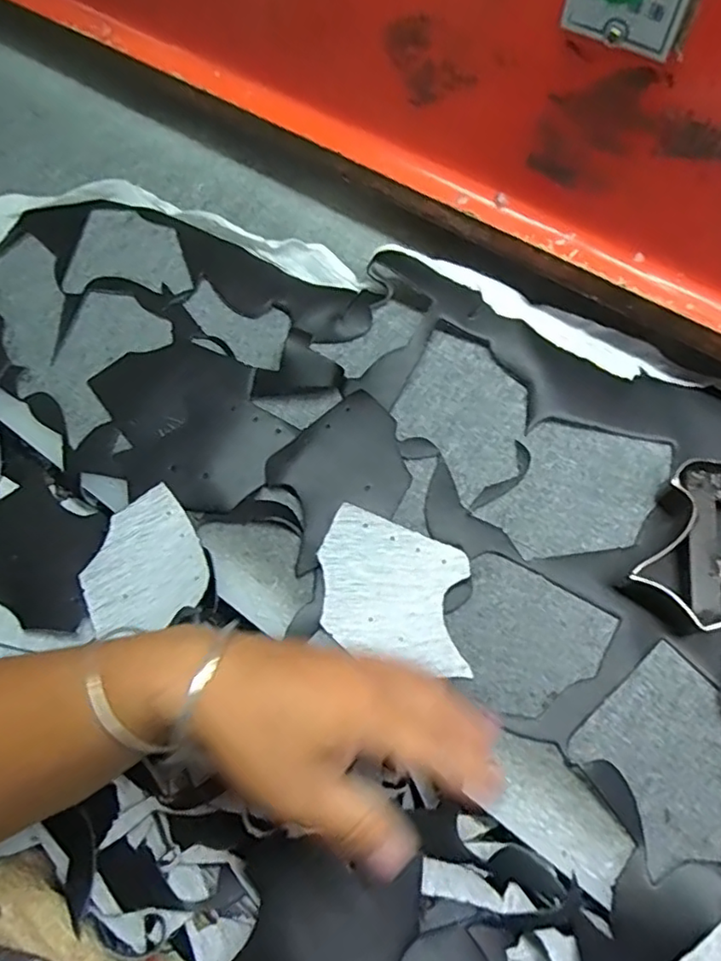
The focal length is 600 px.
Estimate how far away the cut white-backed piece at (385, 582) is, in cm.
40.0
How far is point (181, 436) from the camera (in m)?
0.464
